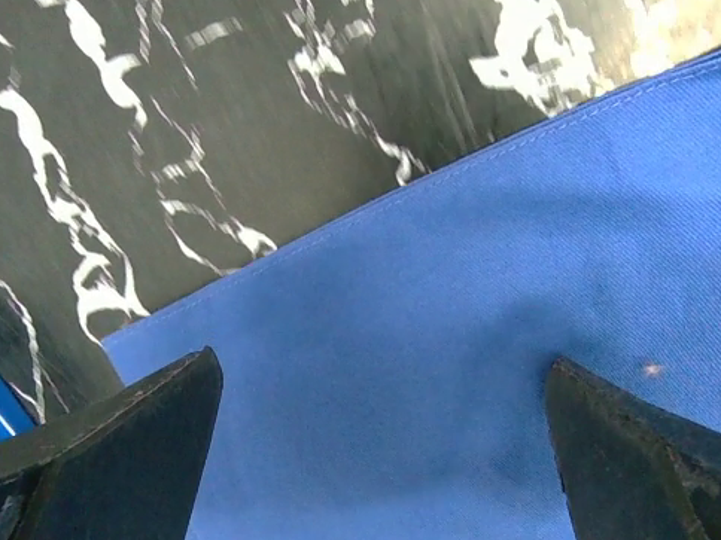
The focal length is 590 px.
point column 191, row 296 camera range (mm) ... 174
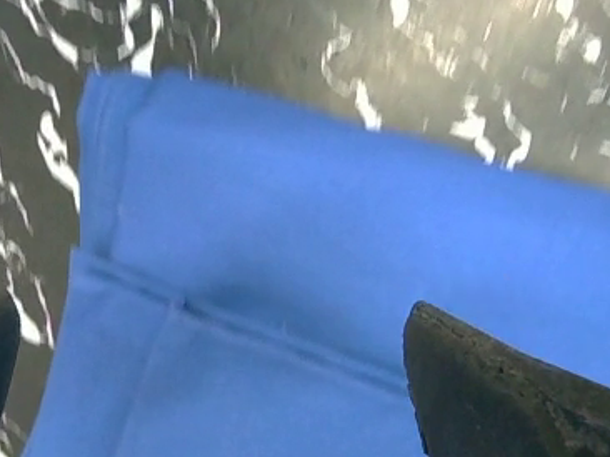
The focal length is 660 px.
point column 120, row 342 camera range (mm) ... 253
